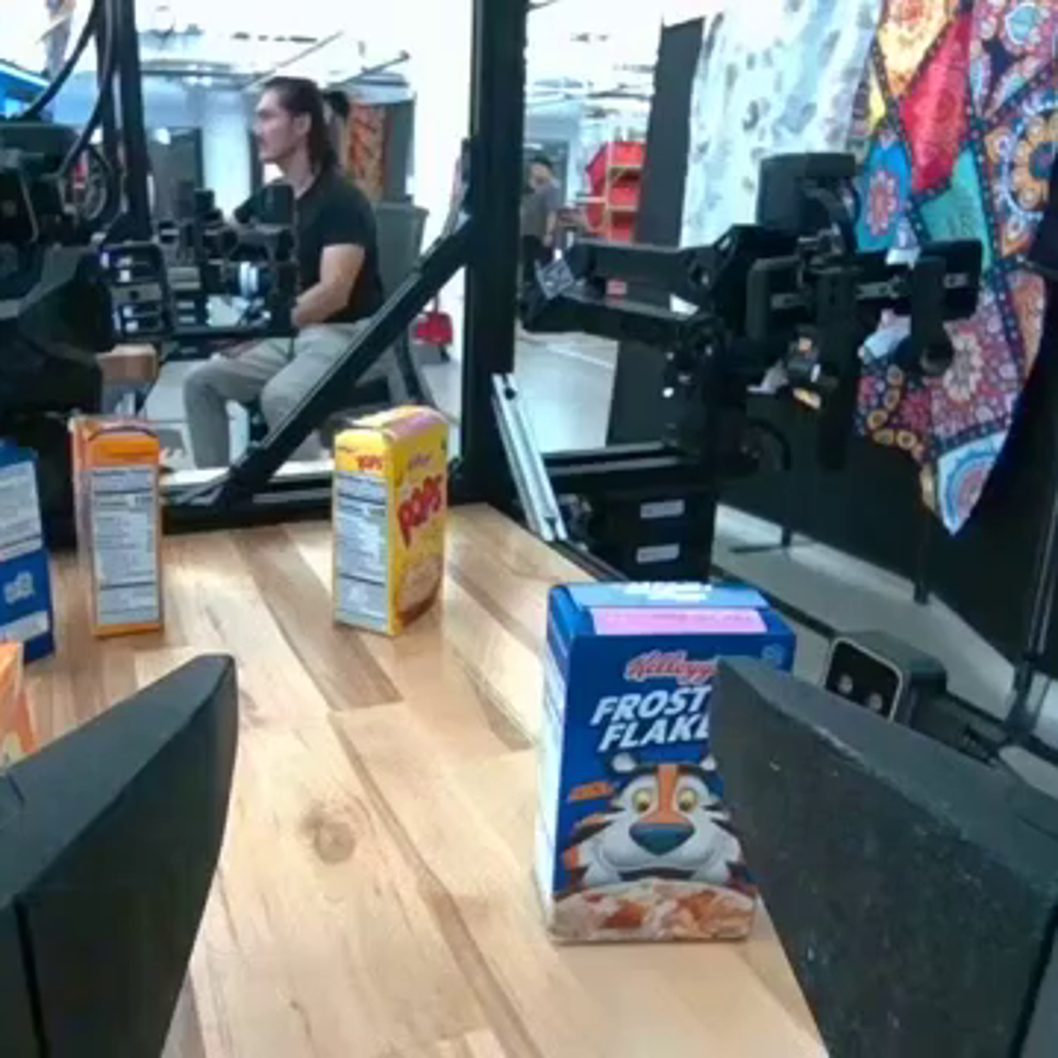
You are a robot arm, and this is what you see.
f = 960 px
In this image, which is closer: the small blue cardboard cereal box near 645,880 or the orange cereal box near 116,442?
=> The small blue cardboard cereal box
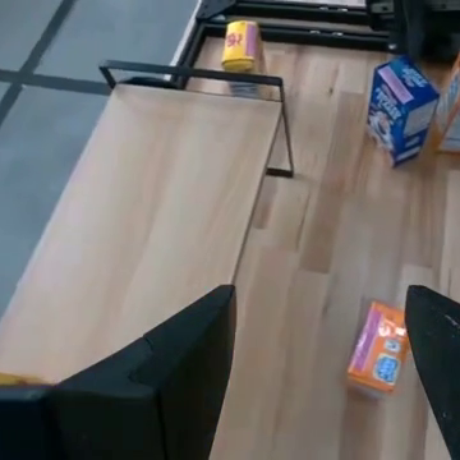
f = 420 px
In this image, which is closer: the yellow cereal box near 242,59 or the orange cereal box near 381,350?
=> The orange cereal box
